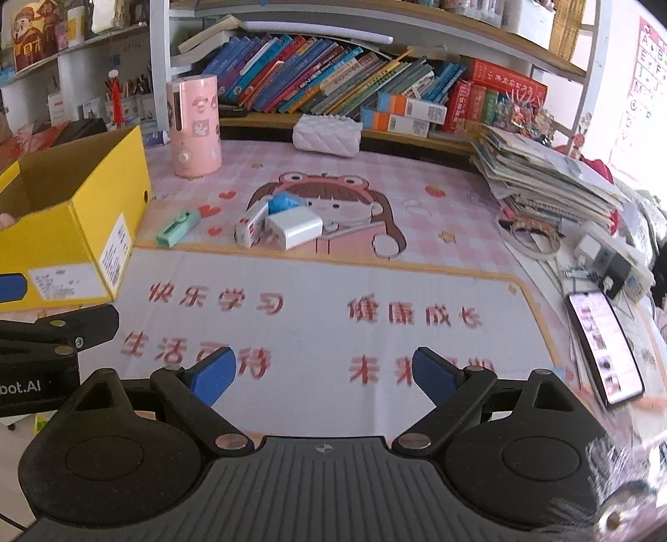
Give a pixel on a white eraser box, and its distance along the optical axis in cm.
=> 251,224, 32.2cm
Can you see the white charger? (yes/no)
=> yes
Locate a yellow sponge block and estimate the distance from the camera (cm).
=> not in the image
